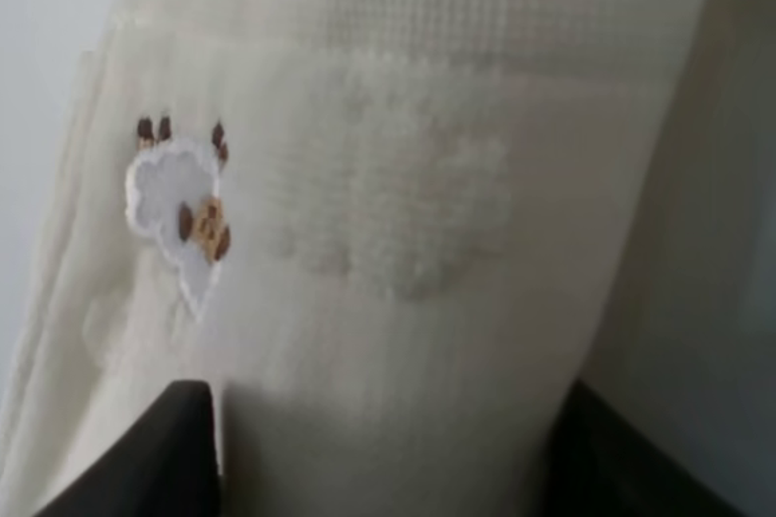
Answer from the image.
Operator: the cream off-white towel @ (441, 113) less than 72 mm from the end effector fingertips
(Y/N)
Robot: Y
